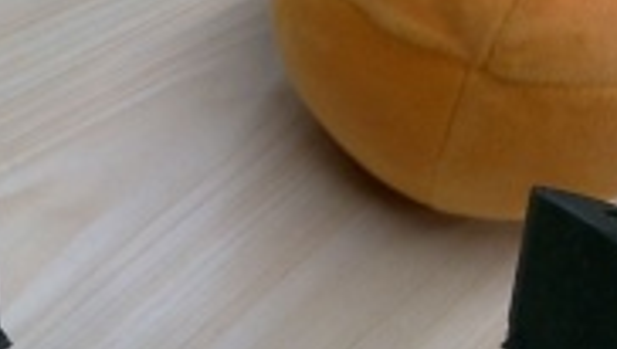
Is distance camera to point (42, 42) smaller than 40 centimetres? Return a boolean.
true
